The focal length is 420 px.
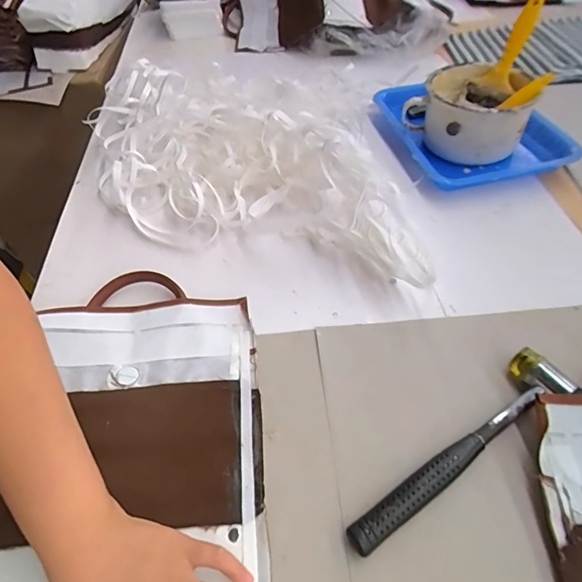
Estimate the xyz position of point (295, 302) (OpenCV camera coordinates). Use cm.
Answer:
(0.5, 1.3, 46.5)

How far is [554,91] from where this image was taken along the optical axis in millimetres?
694

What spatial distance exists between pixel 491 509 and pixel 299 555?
149 mm

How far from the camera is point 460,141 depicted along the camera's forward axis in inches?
21.76

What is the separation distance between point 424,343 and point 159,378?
10.16 inches

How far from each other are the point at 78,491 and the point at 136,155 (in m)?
0.420

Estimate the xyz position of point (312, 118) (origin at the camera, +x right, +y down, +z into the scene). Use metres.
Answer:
(0.029, -0.229, 0.552)

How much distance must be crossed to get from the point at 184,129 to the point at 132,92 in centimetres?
12.1

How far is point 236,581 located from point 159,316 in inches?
9.98

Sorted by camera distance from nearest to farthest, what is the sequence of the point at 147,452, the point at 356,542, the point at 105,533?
the point at 105,533, the point at 356,542, the point at 147,452

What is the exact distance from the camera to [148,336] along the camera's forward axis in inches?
16.83

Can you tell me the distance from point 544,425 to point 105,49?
1211mm

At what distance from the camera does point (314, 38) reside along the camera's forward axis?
0.880m

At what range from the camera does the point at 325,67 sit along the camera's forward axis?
79.7 centimetres

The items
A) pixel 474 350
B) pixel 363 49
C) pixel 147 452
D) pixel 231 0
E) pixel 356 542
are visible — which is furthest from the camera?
pixel 231 0

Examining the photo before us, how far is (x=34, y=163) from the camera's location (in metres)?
1.028

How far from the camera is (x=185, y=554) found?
0.279 metres

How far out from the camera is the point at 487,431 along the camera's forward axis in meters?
0.339

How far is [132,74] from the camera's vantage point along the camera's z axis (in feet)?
2.279

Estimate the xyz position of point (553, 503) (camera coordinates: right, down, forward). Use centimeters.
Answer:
(19.2, 15.6, 30.6)

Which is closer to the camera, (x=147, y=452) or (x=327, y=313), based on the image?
(x=147, y=452)

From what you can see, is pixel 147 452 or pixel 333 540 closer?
pixel 333 540

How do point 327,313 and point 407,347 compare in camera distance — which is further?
point 327,313
